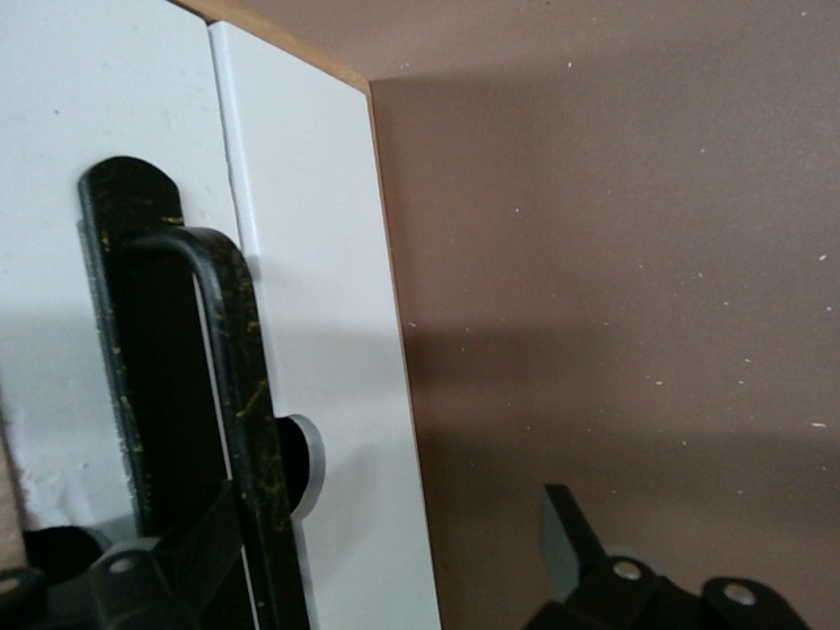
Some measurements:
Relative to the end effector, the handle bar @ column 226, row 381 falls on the left.
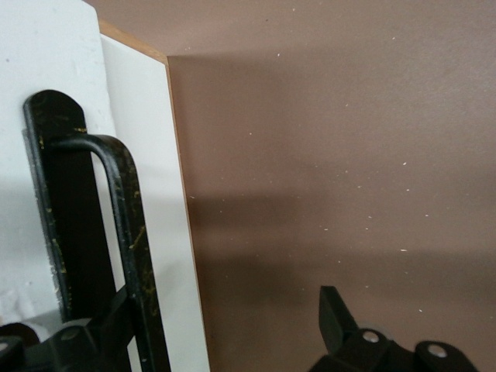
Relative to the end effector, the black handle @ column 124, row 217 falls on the left.
